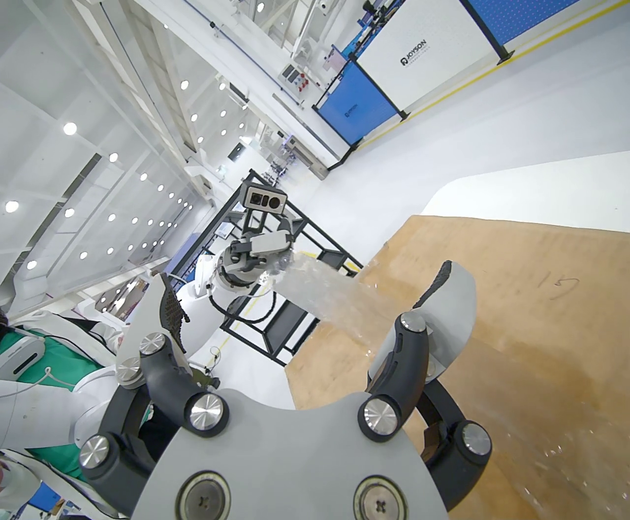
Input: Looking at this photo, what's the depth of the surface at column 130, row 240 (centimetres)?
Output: 529.9
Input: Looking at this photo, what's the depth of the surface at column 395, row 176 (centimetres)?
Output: 228.9
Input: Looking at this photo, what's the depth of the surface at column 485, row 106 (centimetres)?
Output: 173.8
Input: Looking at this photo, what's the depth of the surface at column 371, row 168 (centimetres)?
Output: 296.2
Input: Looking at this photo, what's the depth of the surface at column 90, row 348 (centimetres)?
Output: 70.1
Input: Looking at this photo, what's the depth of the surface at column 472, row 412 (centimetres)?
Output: 12.0
